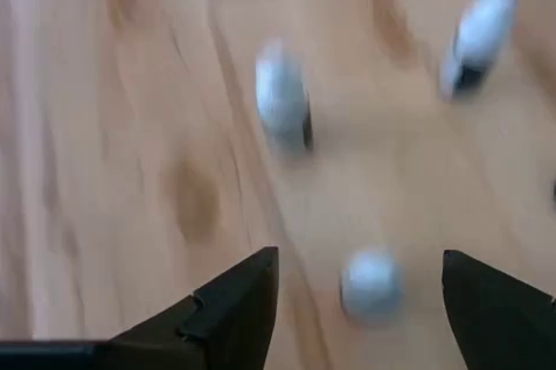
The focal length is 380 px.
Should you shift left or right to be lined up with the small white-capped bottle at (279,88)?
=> left
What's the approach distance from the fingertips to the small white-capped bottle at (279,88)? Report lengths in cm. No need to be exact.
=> 3 centimeters
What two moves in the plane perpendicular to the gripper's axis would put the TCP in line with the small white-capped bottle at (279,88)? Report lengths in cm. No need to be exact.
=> 3 centimeters to the left / 5 centimeters up
